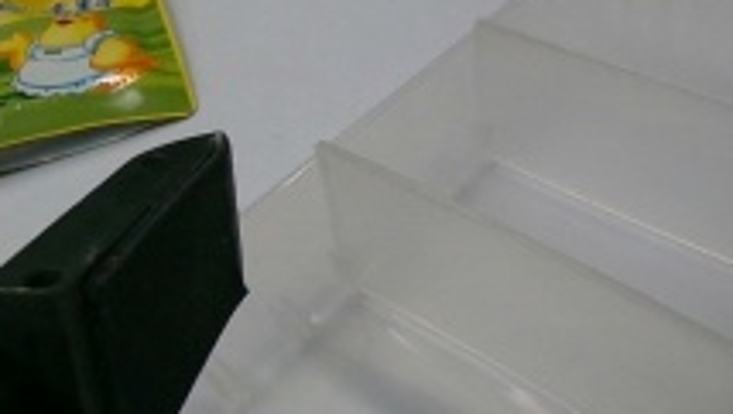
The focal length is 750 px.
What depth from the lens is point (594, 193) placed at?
0.830 feet

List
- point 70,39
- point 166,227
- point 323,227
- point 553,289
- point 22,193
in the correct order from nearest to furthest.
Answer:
point 166,227 → point 553,289 → point 323,227 → point 22,193 → point 70,39

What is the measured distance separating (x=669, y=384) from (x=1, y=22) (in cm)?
34.4

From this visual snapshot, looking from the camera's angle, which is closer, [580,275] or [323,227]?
[580,275]

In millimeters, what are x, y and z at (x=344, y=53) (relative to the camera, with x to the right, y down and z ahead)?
(-10, -73, 349)

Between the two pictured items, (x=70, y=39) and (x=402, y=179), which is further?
(x=70, y=39)

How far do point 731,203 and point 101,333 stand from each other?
0.197m

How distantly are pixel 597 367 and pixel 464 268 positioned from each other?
4.1 centimetres

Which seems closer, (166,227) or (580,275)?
(166,227)

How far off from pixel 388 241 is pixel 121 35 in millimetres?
213

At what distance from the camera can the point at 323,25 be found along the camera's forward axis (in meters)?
0.370

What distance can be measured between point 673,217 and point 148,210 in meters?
0.196

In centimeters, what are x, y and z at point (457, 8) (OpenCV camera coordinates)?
(4.6, -9.9, 36.2)

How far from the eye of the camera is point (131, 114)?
0.321 metres

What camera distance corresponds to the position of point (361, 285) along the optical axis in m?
0.243

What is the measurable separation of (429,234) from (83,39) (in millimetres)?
236

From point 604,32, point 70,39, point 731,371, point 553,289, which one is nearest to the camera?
point 731,371

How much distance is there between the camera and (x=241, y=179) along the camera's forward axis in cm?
29.9

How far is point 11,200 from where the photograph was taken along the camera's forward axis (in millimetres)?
312

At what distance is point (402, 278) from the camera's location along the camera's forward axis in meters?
0.220

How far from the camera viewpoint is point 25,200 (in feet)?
1.020

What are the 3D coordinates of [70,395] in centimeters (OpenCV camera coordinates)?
(-2.6, 1.7, 7.1)

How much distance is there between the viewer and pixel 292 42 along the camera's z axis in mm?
362
